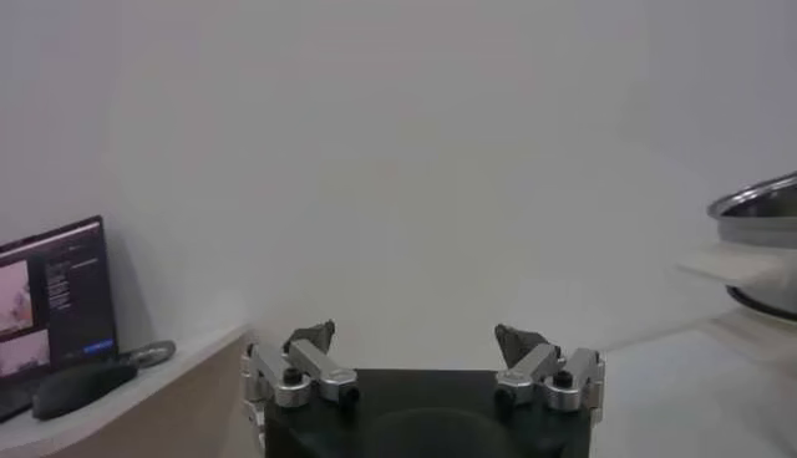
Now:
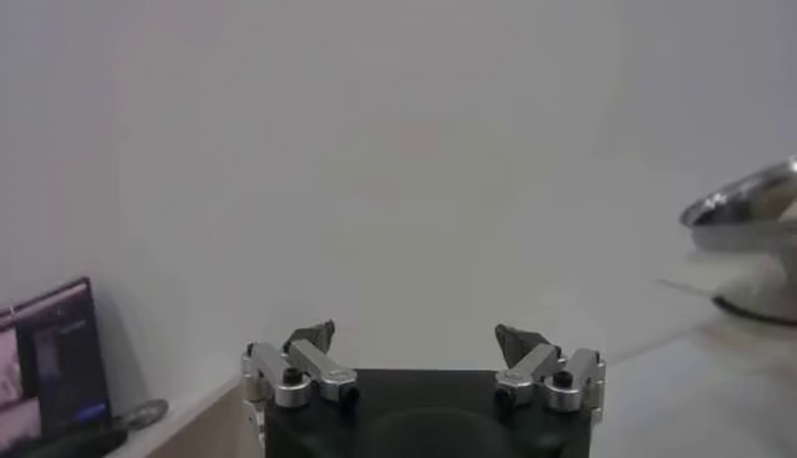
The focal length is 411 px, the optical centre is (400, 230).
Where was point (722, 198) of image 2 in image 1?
[753, 194]
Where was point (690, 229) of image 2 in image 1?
[716, 220]
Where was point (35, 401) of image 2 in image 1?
[44, 331]
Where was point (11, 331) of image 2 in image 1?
[22, 263]
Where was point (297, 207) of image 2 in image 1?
[314, 165]
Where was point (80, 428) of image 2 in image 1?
[87, 361]
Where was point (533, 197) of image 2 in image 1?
[553, 178]
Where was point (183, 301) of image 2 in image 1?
[194, 249]
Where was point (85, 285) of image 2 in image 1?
[98, 224]
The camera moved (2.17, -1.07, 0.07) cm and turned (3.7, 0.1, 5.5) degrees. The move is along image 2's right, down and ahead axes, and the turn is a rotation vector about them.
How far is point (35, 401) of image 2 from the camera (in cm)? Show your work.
Match in image 1: (44, 331)
Lens distortion: small
With the camera's turn undone = (44, 331) rotated by (-3.7, -0.1, -5.5) degrees = (48, 395)
Parallax in x = 48 - 35 = 13 px
Pixels from centre = 48 - 400 = -352 px
Depth = (focal length × move right - pixels from centre × move ahead) / parallax = (411 × 2.17 - (-352) × 0.07) / 13 = (891.87 - (-24.64)) / 13 = 916.51 / 13 = 70.5 cm
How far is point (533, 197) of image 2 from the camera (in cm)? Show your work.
Match in image 1: (553, 178)
Lens distortion: small
With the camera's turn undone = (553, 178) rotated by (-3.7, -0.1, -5.5) degrees = (547, 191)
Parallax in x = 547 - 533 = 14 px
Pixels from centre = 547 - 400 = 147 px
Depth = (focal length × move right - pixels from centre × move ahead) / parallax = (411 × 2.17 - 147 × 0.07) / 14 = (891.87 - 10.29) / 14 = 881.58 / 14 = 63.0 cm
